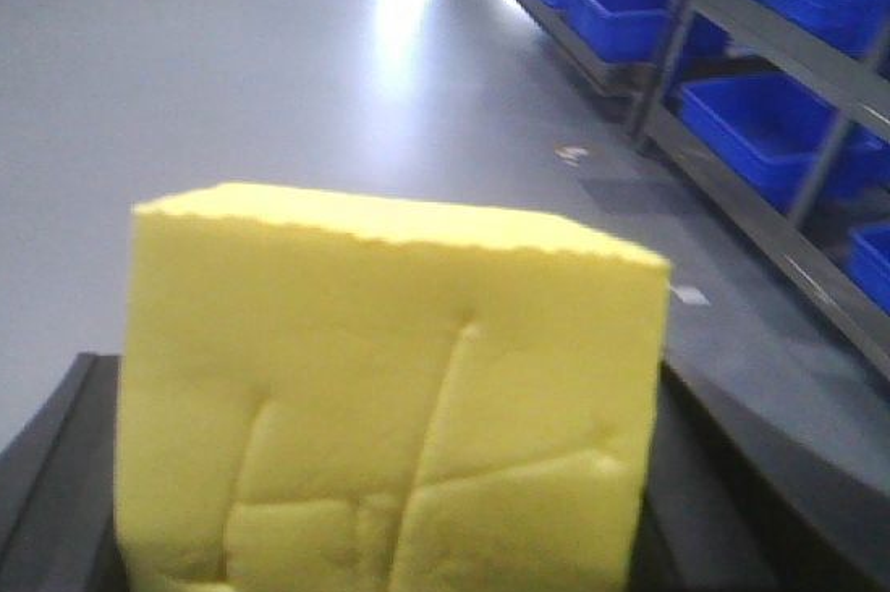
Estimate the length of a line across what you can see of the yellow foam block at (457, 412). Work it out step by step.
Physical span ≈ 5.3 cm
Opposite edges: (120, 386), (652, 427)
Span in pixels = √((652 - 120)² + (427 - 386)²) = 534 px
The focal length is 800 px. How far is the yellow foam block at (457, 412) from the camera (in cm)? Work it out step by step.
Distance = focal length × physical span / span in pixels = 800 × 5.3 / 534 = 7.9 cm
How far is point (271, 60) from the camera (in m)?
2.690
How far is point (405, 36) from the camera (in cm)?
307.9
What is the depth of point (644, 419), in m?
0.082
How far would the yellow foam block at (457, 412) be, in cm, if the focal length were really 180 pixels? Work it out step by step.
Distance = focal length × physical span / span in pixels = 180 × 5.3 / 534 = 1.8 cm
